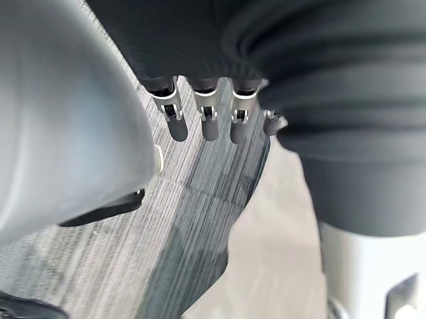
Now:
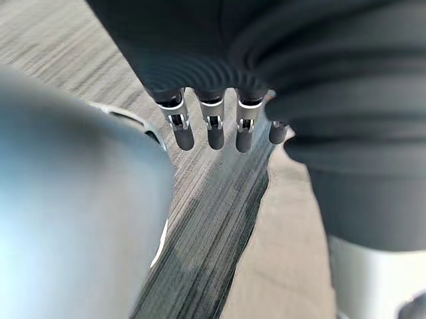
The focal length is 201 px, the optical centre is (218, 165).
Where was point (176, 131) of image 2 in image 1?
on the gripper
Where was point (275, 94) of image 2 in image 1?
on the gripper
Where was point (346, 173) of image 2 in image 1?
on the gripper
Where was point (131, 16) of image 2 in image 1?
on the gripper
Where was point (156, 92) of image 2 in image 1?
on the gripper
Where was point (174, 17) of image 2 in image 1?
on the gripper
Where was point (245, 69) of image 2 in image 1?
on the gripper
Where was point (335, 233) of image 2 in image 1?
on the gripper
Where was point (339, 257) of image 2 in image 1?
on the gripper
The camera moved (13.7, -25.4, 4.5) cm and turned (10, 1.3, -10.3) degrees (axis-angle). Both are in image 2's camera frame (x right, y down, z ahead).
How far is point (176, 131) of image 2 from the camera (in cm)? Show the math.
Same point in image 1: it moves with the camera, so can't triangulate
Depth by eye ≈ 15.7 cm
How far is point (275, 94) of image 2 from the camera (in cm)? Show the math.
Same point in image 1: it moves with the camera, so can't triangulate
Depth by eye ≈ 6.8 cm
